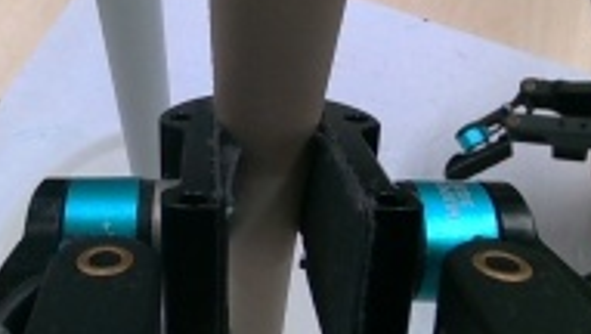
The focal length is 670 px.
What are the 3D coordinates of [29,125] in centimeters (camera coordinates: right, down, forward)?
(-18.1, -2.8, 43.7)

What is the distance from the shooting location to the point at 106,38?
19.5cm

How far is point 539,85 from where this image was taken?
388 millimetres

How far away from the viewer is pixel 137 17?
0.608ft

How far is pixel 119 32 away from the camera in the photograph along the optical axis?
0.191 meters

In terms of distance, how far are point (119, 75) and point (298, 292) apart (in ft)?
0.718

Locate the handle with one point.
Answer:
[270,63]

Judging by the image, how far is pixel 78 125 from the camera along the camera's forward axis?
44.2 cm

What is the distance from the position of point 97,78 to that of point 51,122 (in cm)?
4.7

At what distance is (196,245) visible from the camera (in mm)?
76

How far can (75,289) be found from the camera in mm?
62

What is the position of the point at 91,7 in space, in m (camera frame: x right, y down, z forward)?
(-0.156, -0.121, 0.490)

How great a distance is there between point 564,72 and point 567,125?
15.6 centimetres

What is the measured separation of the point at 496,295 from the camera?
0.224 feet

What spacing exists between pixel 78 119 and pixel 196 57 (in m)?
0.097

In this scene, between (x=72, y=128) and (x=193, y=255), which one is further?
(x=72, y=128)
